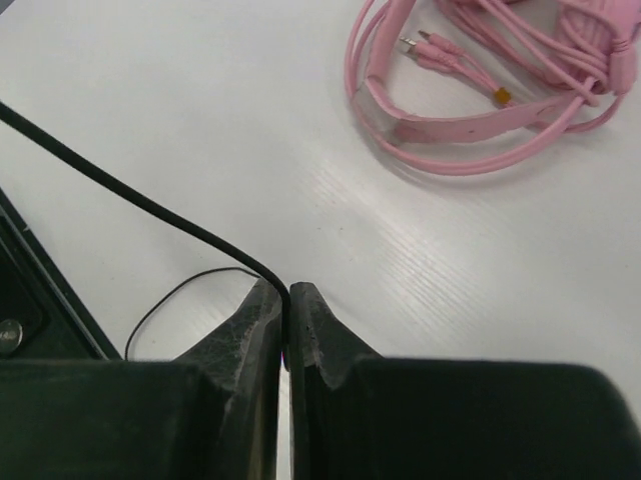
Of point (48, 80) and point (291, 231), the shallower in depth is point (291, 231).
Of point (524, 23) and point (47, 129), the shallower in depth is point (524, 23).
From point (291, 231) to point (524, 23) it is 8.4 inches.
